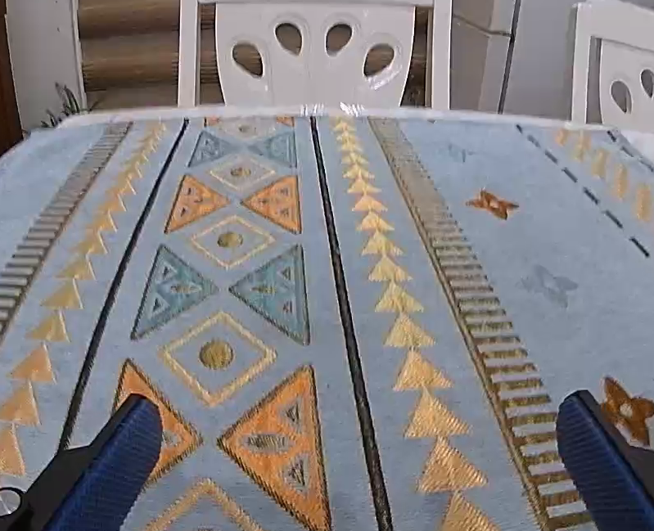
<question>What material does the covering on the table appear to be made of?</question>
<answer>Woven fabric</answer>
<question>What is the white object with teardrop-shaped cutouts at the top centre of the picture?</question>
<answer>The back of a chair</answer>
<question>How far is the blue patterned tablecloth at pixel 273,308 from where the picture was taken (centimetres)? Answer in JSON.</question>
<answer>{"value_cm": 26.7}</answer>
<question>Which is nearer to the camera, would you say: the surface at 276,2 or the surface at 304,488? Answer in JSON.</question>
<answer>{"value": "surface at 304,488"}</answer>
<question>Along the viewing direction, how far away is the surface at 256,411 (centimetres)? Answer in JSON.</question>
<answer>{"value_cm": 21.0}</answer>
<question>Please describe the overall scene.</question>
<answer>A table is covered with a light blue cloth decorated with orange, teal and gold geometric shapes, dark lines and star-like motifs. White chairs with cutout backs stand at the far side, and two dark blue, ridged gripper fingers extend into view from the lower edge. No separate items are resting on the visible part of the table.</answer>
